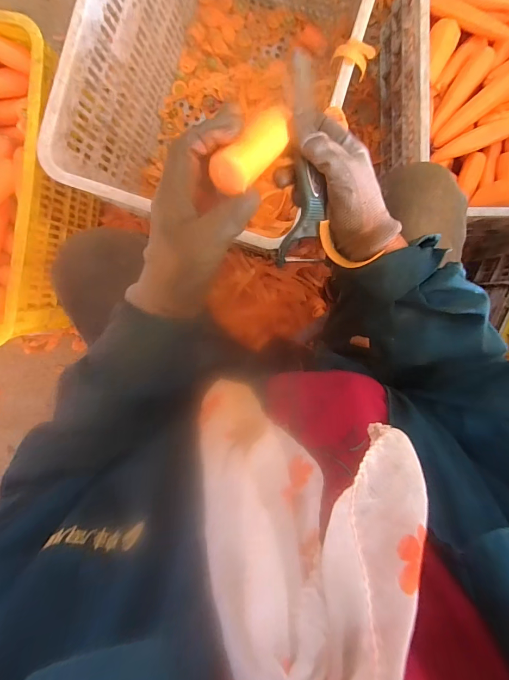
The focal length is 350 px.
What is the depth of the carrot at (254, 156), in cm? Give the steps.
Opposite edges: (212, 184), (288, 115)
Physical span ≈ 8.1 cm
Apparent span = √((288 - 212)² + (184 - 115)²) = 103 px
Depth = focal length × physical span / apparent span = 350 × 8.1 / 103 = 27.5 cm
